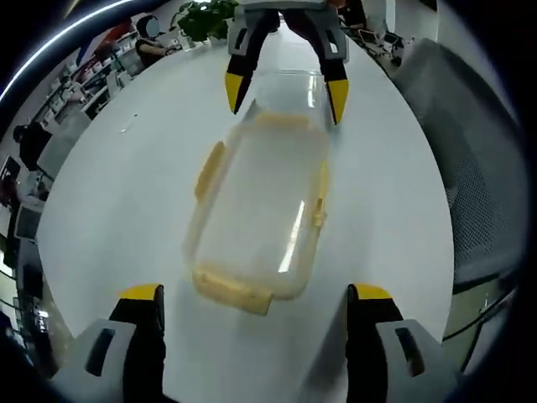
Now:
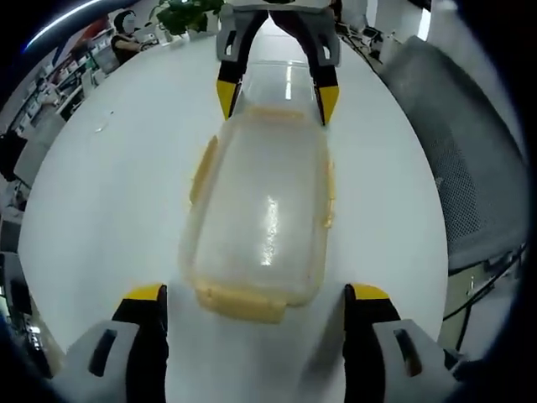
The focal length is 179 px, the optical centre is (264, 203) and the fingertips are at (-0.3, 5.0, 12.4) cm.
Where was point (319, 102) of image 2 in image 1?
[330, 100]
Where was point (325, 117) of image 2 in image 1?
[336, 116]
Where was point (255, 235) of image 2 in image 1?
[252, 232]
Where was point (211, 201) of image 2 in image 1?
[216, 201]
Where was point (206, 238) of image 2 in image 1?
[209, 232]
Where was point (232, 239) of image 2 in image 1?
[231, 235]
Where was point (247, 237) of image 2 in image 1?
[245, 233]
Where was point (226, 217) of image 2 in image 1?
[229, 215]
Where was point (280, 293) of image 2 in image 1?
[268, 284]
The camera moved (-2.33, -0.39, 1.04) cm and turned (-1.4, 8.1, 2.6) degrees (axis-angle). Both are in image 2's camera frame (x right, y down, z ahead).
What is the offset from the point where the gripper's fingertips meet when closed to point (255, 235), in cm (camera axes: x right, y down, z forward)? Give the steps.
Match in image 1: (252, 232)
Lens distortion: small
With the camera's turn undone = (252, 232) rotated by (1.4, -8.1, -2.6) degrees = (228, 229)
Parallax in x = 228 − 255 = -27 px
Pixels from centre = 228 − 264 = -36 px
Depth = (focal length × move right − pixels from centre × move ahead) / parallax = (179 × (-2.33) − (-36) × 1.04) / (-27) = (-417.07 − (-37.44)) / (-27) = -379.63 / (-27) = 14.1 cm
Right of the camera = (x − centre x) × depth / focal length = (255 − 264) × 14.1 / 179 = -0.7 cm
Down from the camera = (y − centre y) × depth / focal length = (235 − 203) × 14.1 / 179 = 2.5 cm
From the fingertips = (right, down, depth) − fingertips = (-0.7, 2.5, 14.1) − (-0.3, 5.0, 12.4) = (-0.4, -2.5, 1.7) cm
Would the fingertips close on that exact spot? no
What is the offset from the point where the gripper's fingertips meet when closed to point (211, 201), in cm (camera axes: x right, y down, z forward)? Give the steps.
Match in image 1: (216, 201)
Lens distortion: small
With the camera's turn undone = (216, 201) rotated by (1.4, -8.1, -2.6) degrees = (187, 199)
Parallax in x = 187 − 211 = -24 px
Pixels from centre = 187 − 264 = -77 px
Depth = (focal length × move right − pixels from centre × move ahead) / parallax = (179 × (-2.33) − (-77) × 1.04) / (-24) = (-417.07 − (-80.08)) / (-24) = -336.99 / (-24) = 14.0 cm
Right of the camera ≈ -4.3 cm
Down from the camera ≈ -0.1 cm
From the fingertips = (right, down, depth) − fingertips = (-4.3, -0.1, 14.0) − (-0.3, 5.0, 12.4) = (-4.0, -5.1, 1.6) cm
Would the fingertips close on that exact spot? no
